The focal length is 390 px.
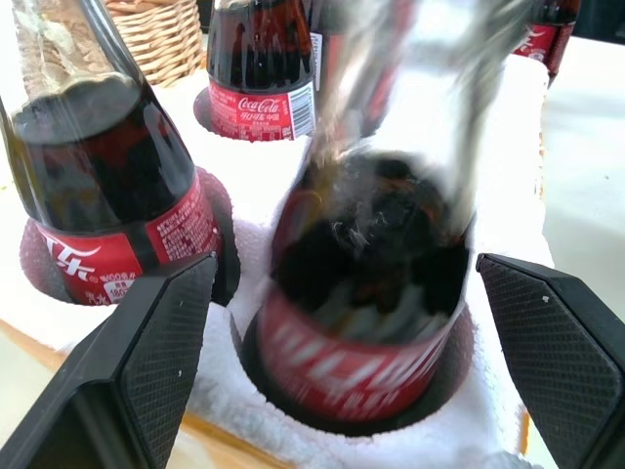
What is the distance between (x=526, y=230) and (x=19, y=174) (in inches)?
6.21

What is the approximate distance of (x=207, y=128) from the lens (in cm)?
18.5

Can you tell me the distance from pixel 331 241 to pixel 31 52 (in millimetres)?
79

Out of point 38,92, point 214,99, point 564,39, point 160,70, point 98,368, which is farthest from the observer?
point 160,70

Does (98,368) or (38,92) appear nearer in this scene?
(98,368)

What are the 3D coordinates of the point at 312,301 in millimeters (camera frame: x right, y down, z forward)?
(1, 15, 85)

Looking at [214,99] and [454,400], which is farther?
[214,99]

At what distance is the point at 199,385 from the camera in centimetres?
9.7

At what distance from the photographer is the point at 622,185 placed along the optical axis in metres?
0.322

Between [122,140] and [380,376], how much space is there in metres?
0.086

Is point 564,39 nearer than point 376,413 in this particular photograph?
No

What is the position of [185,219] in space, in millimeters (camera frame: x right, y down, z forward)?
(-38, -4, 117)

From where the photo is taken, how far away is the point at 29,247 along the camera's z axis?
0.123m

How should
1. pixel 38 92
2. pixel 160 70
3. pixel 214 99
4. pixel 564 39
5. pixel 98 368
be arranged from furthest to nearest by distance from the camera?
pixel 160 70 → pixel 564 39 → pixel 214 99 → pixel 38 92 → pixel 98 368

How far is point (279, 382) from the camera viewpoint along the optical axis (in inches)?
3.77

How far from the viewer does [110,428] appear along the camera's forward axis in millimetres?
58

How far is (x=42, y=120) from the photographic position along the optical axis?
0.092 m

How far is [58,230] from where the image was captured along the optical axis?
10.3 cm

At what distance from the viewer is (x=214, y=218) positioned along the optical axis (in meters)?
0.138

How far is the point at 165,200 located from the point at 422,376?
0.083 m

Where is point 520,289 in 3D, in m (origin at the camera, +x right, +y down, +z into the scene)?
(0.046, 0.012, 0.083)

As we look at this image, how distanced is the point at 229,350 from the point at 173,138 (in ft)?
0.205
